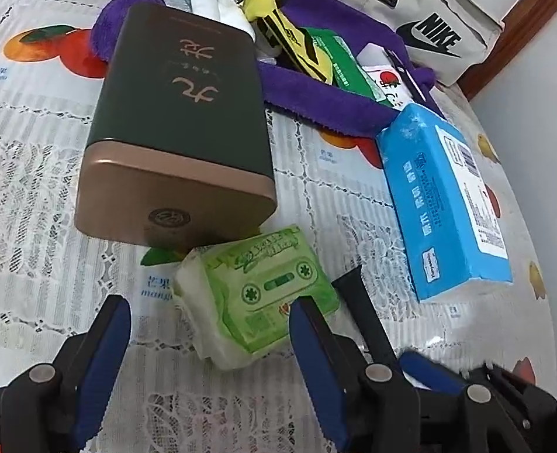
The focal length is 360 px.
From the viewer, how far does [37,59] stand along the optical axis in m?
0.176

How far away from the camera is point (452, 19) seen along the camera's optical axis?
452mm

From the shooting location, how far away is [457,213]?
23.7 cm

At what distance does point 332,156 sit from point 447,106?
0.370 meters

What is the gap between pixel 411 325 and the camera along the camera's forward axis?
24.4 cm

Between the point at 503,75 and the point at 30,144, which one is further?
the point at 503,75

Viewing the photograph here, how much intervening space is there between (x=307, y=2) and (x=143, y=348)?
0.408 metres

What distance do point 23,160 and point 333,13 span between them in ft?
1.298

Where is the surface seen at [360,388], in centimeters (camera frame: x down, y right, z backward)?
(3.8, 2.1, -7.9)

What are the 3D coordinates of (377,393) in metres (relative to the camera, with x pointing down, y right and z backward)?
(0.038, 0.024, -0.075)

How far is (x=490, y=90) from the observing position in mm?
698

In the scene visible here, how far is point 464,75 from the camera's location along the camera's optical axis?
719 mm

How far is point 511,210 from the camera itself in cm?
48.1

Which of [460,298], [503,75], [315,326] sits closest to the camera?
[315,326]

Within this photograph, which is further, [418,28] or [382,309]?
[418,28]

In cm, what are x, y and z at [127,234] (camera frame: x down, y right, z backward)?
(0.4, -7.0, -15.6)

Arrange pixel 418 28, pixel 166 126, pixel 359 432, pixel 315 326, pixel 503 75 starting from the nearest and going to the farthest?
pixel 359 432 < pixel 315 326 < pixel 166 126 < pixel 418 28 < pixel 503 75

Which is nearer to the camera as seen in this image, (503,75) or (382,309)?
(382,309)

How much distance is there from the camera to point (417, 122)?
274 mm

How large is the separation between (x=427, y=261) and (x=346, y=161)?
10.2 cm

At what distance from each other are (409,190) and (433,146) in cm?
4.1

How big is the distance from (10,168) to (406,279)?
0.273 meters

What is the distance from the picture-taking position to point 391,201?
0.985 feet
